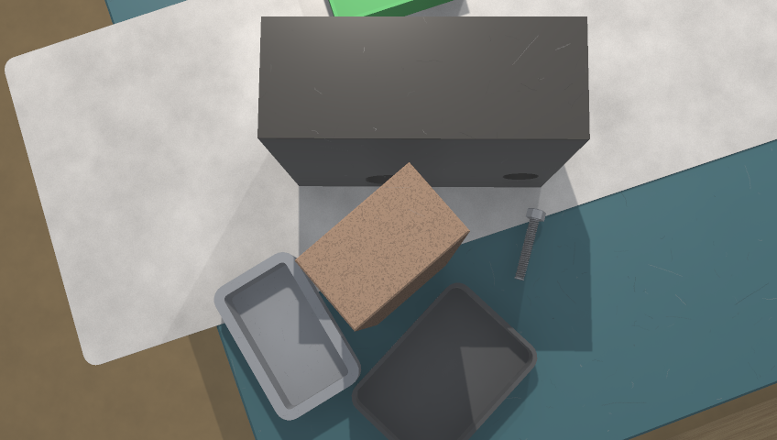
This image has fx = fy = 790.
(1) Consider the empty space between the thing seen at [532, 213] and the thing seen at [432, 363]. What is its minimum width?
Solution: 30 millimetres
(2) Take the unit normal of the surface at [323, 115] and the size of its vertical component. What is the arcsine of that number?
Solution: 90 deg
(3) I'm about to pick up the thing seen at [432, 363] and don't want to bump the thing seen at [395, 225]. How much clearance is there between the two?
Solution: 13 millimetres
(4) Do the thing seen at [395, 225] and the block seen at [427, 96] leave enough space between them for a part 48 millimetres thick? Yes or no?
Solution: no
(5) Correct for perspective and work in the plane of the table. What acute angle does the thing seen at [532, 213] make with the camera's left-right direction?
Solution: 74 deg
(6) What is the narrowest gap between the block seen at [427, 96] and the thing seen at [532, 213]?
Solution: 17 millimetres
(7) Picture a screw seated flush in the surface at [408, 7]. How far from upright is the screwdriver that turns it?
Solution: 90 deg
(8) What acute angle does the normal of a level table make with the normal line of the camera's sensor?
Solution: 7 deg
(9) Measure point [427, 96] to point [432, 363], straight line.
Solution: 230 millimetres
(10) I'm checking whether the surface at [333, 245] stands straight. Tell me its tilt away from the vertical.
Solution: 90 deg
